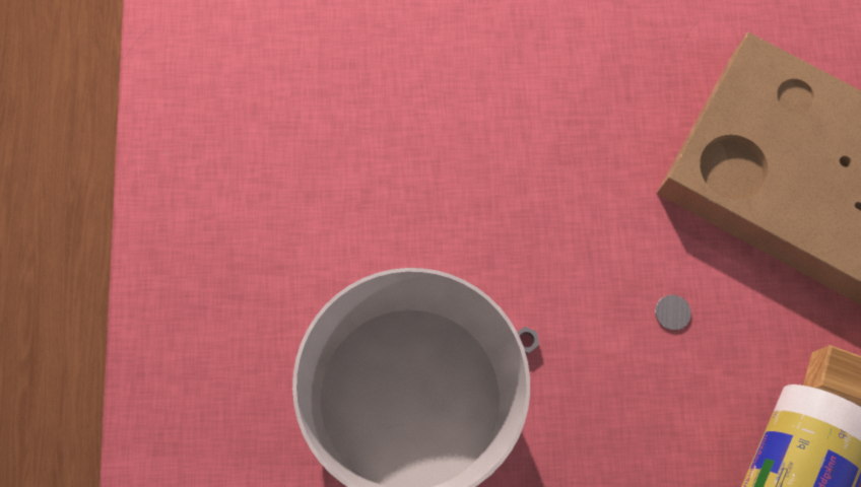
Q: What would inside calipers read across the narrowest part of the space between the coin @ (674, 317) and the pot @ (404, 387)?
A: 9 centimeters
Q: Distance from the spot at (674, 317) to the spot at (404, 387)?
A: 16 centimeters
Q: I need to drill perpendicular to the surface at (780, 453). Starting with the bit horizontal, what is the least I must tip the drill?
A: 38°
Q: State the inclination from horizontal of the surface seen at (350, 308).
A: 82°
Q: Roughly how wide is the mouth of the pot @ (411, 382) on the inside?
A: 11 centimeters
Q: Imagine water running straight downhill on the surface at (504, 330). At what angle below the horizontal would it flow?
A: 84°
